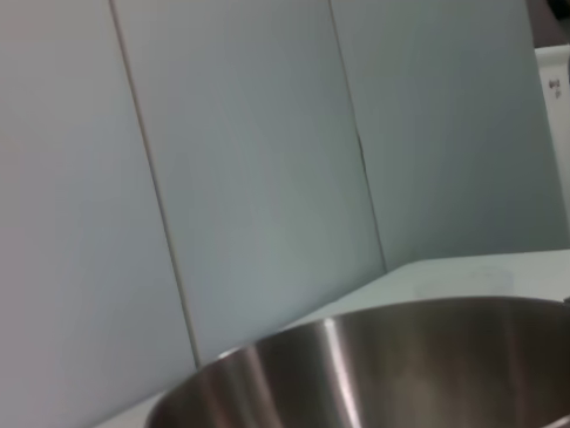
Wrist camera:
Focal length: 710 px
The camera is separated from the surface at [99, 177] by 66.7 centimeters.
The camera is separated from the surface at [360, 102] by 100.3 centimeters.
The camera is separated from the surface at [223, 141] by 79.6 centimeters.
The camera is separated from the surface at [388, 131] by 104.4 centimeters.
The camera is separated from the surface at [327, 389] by 42.7 centimeters.
